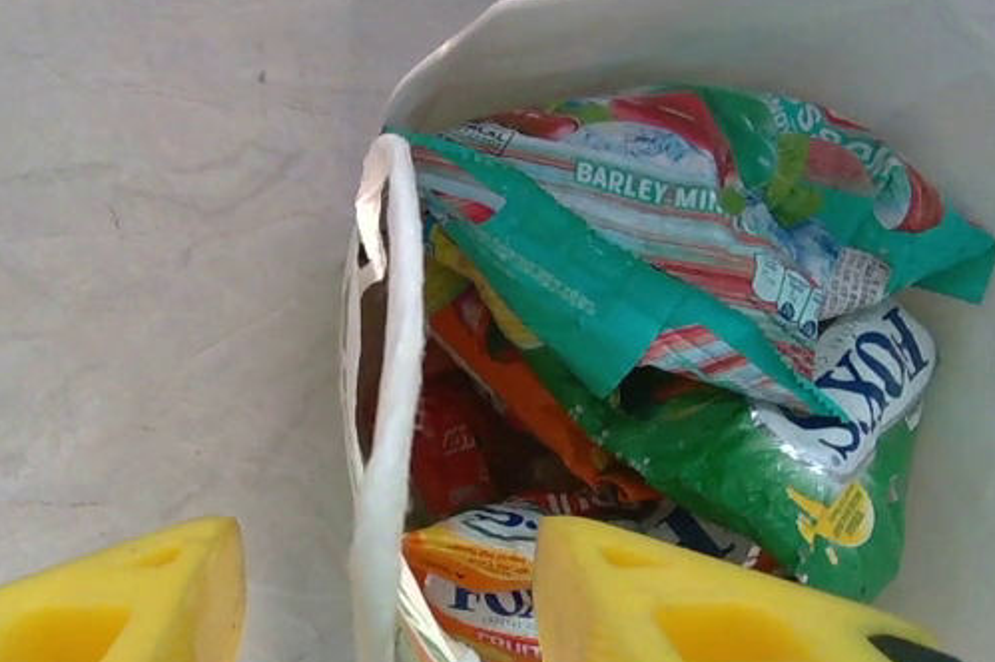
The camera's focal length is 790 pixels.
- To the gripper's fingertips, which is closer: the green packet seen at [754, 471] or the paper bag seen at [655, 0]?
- the green packet
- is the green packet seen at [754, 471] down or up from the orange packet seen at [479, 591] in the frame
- up
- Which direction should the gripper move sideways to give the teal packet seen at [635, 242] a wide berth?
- left
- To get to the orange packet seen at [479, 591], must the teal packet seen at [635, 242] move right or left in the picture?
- left
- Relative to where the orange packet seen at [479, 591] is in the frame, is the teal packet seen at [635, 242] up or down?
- up
